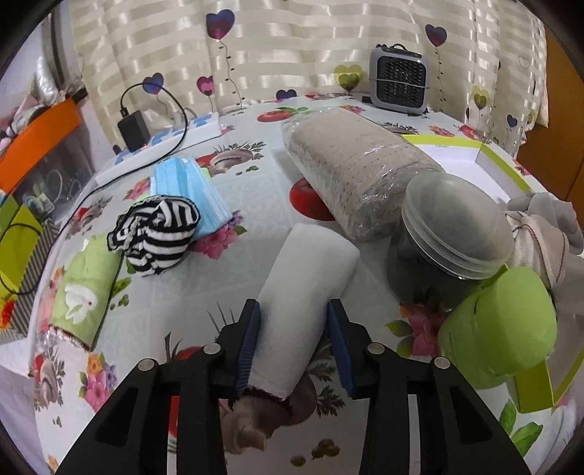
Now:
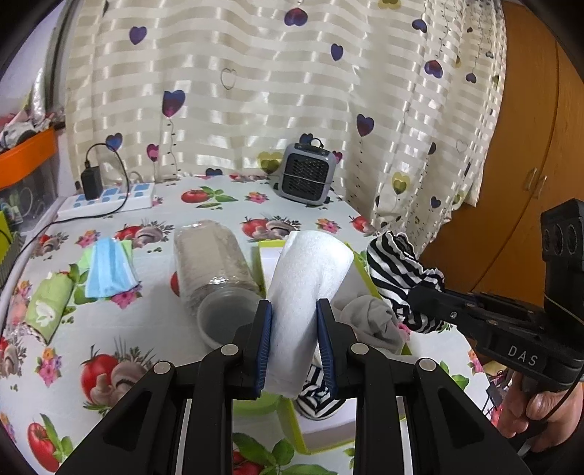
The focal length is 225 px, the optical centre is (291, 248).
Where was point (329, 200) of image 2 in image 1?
[426, 110]
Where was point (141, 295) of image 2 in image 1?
[244, 230]
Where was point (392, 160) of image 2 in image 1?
[473, 69]
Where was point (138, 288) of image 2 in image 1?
[236, 221]
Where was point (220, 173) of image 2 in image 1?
[293, 94]
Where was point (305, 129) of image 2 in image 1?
[377, 39]
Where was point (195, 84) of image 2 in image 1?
[243, 1]
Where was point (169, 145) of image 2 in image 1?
[226, 70]
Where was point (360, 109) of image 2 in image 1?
[426, 20]
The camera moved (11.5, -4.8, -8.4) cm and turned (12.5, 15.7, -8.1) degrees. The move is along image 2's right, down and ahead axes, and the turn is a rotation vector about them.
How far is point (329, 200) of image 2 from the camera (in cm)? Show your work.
In image 1: (426, 110)
Lens distortion: too large to triangulate
Estimated depth ≈ 56.8 cm
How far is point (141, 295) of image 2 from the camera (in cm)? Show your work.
In image 1: (244, 230)
Lens distortion: too large to triangulate
Estimated depth ≈ 24.7 cm
